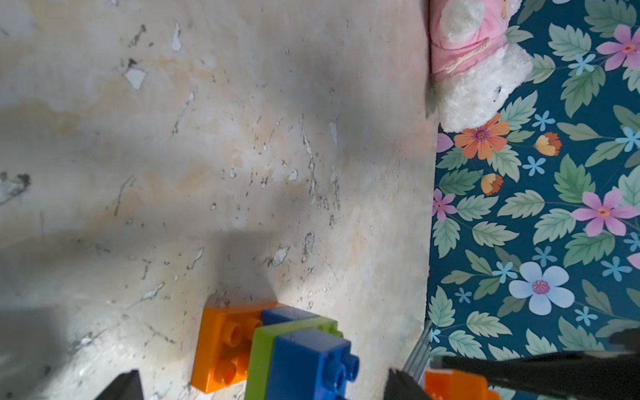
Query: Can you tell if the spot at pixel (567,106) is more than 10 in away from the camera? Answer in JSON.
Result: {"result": true}
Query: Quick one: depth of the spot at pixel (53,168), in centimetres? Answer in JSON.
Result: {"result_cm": 8.2}
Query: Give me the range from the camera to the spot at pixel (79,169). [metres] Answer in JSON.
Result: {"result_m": 0.089}
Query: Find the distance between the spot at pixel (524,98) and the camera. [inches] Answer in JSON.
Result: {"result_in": 26.5}
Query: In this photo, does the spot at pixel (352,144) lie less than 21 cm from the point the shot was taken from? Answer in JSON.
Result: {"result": false}
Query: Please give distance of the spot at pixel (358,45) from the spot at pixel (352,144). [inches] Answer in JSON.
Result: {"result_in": 3.0}
